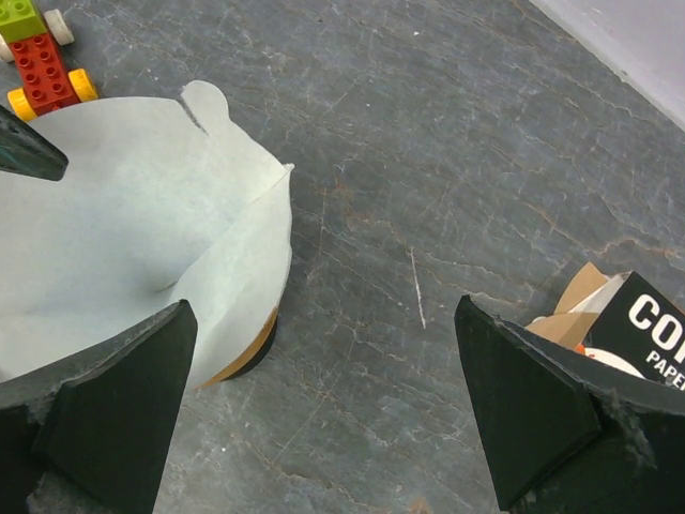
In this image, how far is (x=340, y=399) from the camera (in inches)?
14.01

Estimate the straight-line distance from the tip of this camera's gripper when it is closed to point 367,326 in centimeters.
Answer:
22.9

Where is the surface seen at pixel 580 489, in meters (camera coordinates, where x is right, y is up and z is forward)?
(0.040, -0.039, 0.078)

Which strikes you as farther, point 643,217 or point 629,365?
point 643,217

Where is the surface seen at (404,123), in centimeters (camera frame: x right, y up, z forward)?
(5.6, 12.2, 42.5)

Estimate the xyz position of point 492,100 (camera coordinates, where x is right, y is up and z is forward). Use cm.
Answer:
(14.3, 14.9, 44.5)

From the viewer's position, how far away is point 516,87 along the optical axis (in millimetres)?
452

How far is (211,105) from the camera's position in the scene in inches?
6.22

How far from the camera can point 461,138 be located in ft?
1.408

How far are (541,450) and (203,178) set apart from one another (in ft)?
0.433

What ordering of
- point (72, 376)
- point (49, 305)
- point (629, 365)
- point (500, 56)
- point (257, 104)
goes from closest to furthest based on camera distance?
1. point (72, 376)
2. point (49, 305)
3. point (629, 365)
4. point (257, 104)
5. point (500, 56)

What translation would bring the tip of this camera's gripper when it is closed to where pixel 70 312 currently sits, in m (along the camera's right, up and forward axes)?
(-0.091, -0.002, 0.011)

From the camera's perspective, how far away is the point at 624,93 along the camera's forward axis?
466 millimetres

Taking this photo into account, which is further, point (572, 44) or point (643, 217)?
point (572, 44)

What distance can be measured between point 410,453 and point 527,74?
14.51 inches

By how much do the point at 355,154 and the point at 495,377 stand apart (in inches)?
12.60

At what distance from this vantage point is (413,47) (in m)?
0.449

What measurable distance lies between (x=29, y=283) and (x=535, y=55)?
0.480 metres

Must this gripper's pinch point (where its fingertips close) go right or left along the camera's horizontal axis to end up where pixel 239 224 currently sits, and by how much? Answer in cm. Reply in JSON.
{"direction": "left", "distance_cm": 3.0}

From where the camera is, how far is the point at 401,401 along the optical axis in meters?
0.361

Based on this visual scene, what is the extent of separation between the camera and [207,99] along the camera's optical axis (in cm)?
15.8

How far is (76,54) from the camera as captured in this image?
40.3cm

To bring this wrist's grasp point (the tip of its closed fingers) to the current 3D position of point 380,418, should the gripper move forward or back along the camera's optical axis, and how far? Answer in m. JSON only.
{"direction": "forward", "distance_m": 0.207}

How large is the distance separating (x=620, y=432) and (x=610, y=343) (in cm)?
31.3

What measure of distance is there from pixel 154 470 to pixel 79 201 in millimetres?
96

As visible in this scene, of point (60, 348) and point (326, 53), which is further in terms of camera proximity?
point (326, 53)

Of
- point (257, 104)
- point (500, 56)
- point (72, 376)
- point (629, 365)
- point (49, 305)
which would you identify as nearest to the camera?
point (72, 376)
